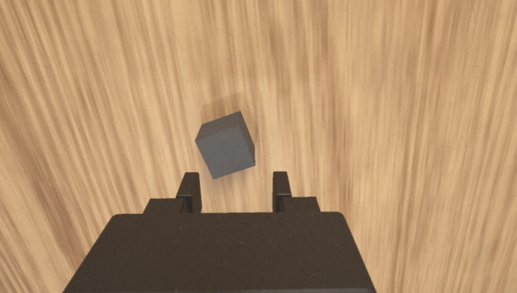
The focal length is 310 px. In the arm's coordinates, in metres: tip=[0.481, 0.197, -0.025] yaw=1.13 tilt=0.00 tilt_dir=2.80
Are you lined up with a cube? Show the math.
Cube: at (226, 145)
Spot straight below the gripper: (240, 149)
Offset right in the image ≈ -0.009 m
Offset up in the image ≈ 0.003 m
Image right, in the arm's axes = (cos(yaw), sin(yaw)) = (cos(1.13), sin(1.13)) = (0.427, 0.904)
Image up, in the arm's axes = (-sin(yaw), cos(yaw)) = (-0.904, 0.427)
Move = offset right * image right + offset up * image up = -0.009 * (0.427, 0.904) + 0.003 * (-0.904, 0.427) = (-0.007, -0.007) m
New position = tip + move = (0.481, 0.197) + (-0.007, -0.007) = (0.474, 0.190) m
Distance to move = sqrt((-0.007)^2 + (-0.007)^2) = 0.010 m
Lined up (within 0.02 m)? 0.010 < 0.02, so yes
